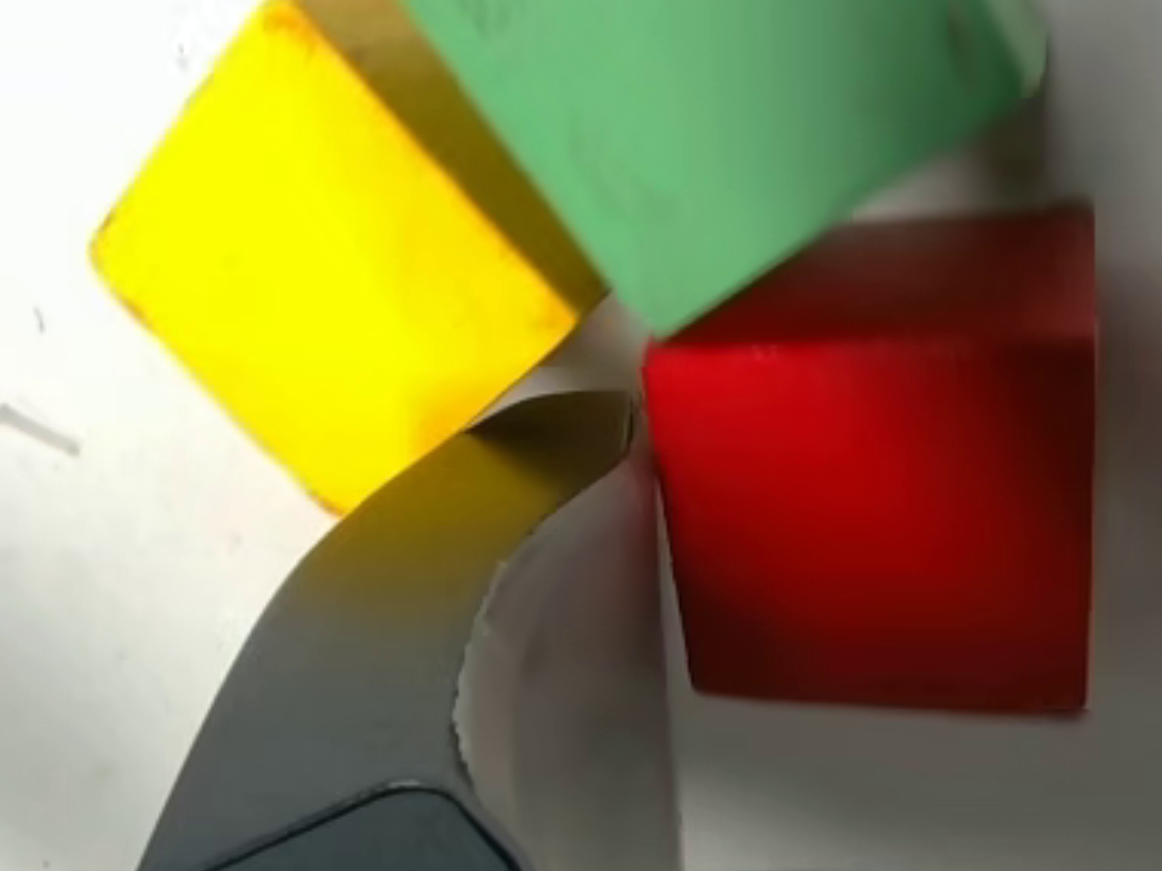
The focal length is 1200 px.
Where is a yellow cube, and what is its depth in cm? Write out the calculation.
Position in the image: (331, 239)
Edges: (204, 85), (484, 404)
Span in the image = sqrt((484 - 204)**2 + (404 - 85)**2) = 424 px
Real span ~ 3.9 cm
Distance = focal length * real span / span in the image = 1200 * 3.9 / 424 = 11.0 cm
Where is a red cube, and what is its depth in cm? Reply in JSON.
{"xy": [876, 429], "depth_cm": 11.0}
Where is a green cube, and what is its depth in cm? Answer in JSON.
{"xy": [726, 1], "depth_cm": 9.5}
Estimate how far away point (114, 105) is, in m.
0.162
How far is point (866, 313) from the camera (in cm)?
11.3
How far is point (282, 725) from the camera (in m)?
0.081
